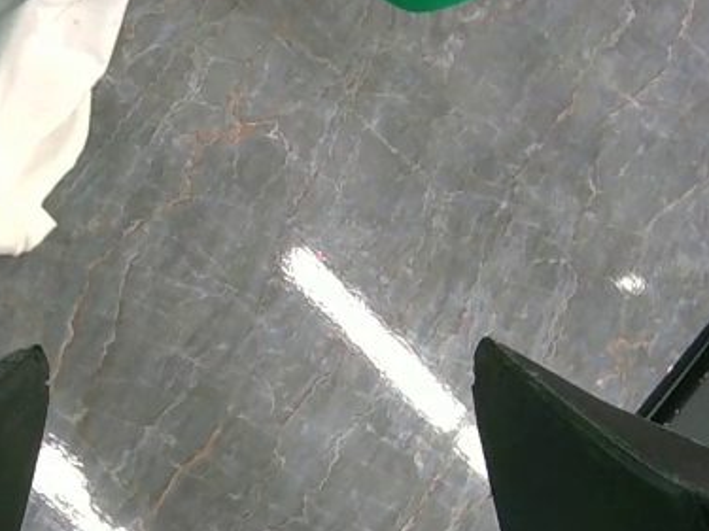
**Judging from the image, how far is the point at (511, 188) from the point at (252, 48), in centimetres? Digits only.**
18.1

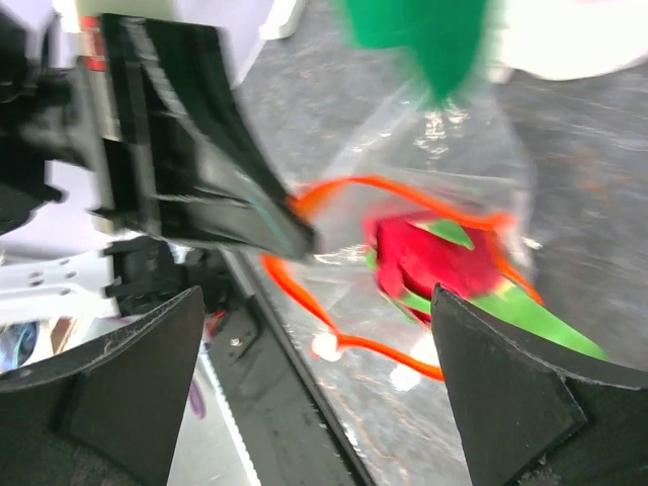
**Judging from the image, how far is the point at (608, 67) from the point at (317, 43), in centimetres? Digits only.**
33.3

